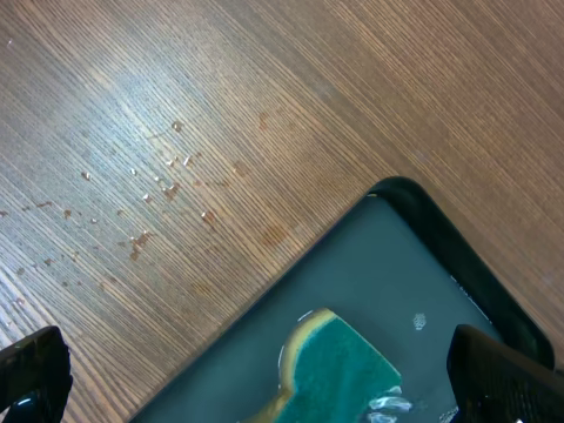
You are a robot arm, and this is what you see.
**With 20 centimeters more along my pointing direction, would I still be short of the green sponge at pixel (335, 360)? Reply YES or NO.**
NO

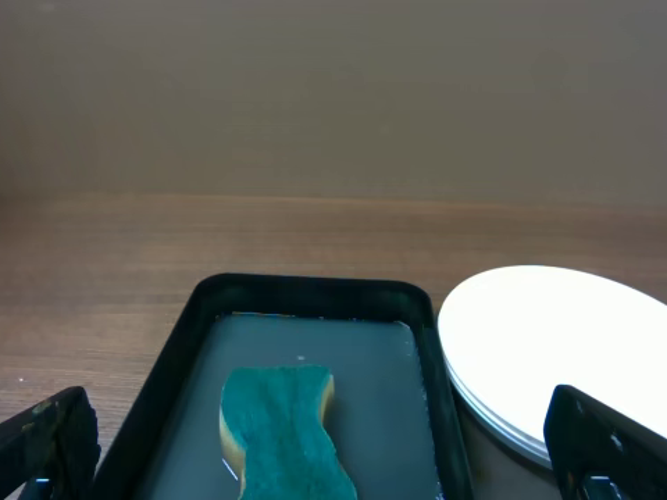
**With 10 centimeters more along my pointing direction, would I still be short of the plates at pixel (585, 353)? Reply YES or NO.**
YES

